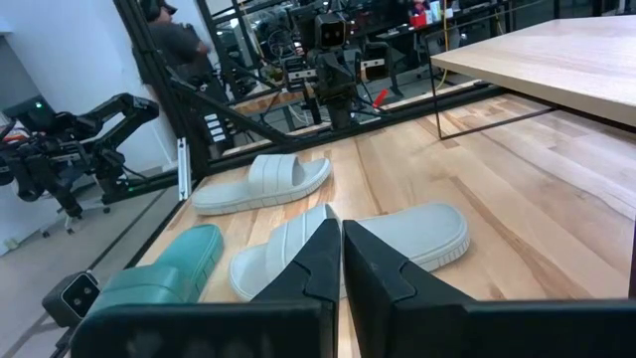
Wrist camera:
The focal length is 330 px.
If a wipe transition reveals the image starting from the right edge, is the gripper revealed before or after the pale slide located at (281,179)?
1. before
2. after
1. before
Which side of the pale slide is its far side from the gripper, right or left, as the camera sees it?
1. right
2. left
2. left
